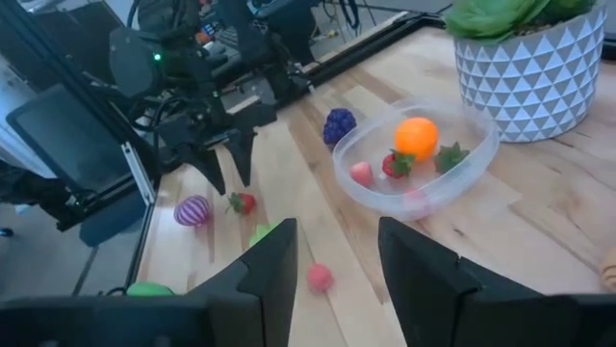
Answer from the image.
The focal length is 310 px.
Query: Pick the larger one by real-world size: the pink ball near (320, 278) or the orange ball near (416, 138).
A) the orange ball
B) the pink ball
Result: A
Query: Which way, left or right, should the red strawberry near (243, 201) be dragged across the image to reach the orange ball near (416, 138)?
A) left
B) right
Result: B
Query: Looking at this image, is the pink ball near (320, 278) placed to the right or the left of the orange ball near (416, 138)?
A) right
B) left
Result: B
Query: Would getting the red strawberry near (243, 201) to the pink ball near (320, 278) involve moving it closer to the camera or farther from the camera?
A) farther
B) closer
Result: B
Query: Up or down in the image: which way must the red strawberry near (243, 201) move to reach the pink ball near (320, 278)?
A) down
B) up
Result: A
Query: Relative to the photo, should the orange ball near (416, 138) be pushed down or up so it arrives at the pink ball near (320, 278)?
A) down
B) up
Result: A
